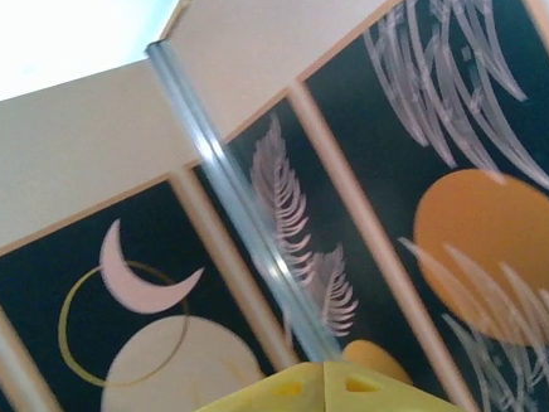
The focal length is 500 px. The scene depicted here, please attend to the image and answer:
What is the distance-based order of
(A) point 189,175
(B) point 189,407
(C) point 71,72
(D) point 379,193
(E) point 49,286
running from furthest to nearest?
1. (C) point 71,72
2. (A) point 189,175
3. (B) point 189,407
4. (E) point 49,286
5. (D) point 379,193

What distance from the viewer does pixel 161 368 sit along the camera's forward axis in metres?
0.79

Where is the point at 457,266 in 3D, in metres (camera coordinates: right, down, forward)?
(0.226, 0.075, 0.598)

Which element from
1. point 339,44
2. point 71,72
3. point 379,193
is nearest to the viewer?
point 339,44

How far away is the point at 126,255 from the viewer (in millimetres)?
804

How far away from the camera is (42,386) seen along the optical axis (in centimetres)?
71.1

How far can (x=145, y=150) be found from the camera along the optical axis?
854 mm

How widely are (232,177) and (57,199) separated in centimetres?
28.2

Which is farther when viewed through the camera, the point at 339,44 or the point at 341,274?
the point at 341,274

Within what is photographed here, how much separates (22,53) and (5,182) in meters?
2.58

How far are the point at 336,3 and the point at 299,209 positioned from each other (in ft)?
1.11

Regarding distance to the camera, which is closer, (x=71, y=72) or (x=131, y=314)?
(x=131, y=314)

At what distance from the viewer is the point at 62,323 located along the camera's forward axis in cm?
74.0

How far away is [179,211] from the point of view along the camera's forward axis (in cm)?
86.0

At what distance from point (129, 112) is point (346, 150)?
15.72 inches

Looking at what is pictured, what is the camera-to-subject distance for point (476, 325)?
0.62m

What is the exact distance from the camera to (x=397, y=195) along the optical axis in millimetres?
626

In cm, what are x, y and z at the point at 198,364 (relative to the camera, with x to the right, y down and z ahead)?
(-12.3, 25.8, 81.9)

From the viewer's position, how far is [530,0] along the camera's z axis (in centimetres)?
40.6

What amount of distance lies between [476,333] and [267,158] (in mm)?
409

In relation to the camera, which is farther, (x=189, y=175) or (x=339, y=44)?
(x=189, y=175)

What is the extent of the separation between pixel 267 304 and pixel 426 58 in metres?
0.54

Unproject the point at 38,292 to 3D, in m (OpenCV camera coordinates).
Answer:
(-0.336, 0.124, 0.734)
